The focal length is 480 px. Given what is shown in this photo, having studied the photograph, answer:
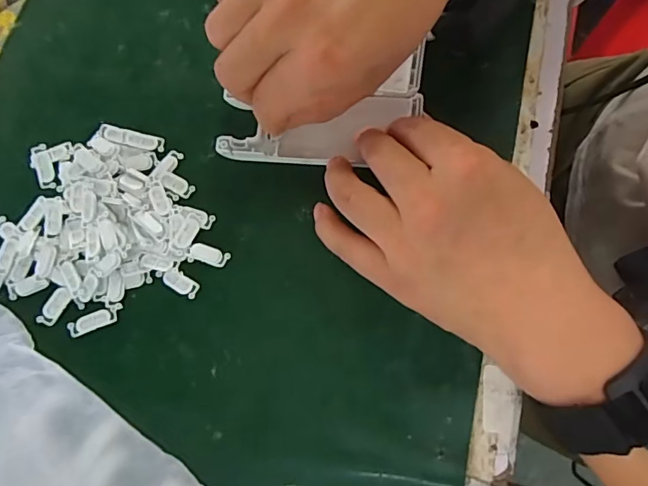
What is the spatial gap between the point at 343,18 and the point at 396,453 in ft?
0.610

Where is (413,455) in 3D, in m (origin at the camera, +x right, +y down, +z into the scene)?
(0.041, 0.095, 0.215)

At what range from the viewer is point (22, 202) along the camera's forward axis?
263mm

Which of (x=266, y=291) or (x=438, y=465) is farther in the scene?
(x=266, y=291)

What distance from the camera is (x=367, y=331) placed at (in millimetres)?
235

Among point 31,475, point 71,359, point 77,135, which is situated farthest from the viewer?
point 77,135

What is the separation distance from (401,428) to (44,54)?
281 millimetres

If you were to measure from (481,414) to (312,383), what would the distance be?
0.079 metres

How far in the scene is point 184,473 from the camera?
21.5 centimetres

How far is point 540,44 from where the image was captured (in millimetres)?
261

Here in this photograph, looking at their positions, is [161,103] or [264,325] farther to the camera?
[161,103]

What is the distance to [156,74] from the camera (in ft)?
0.919

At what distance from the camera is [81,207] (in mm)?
251

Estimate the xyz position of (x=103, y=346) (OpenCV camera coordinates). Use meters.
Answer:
(-0.106, 0.050, 0.240)

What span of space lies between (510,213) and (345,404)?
0.378 feet

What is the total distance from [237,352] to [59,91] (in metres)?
0.177

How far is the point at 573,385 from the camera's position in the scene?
18.5 centimetres

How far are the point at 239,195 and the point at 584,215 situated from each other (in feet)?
0.813

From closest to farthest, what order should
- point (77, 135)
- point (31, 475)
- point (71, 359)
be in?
point (31, 475) < point (71, 359) < point (77, 135)

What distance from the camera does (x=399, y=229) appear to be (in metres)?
0.195

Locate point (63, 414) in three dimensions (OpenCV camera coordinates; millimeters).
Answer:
(-113, 75, 218)

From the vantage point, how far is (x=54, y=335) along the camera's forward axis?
0.242 meters

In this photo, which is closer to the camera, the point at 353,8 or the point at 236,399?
the point at 353,8
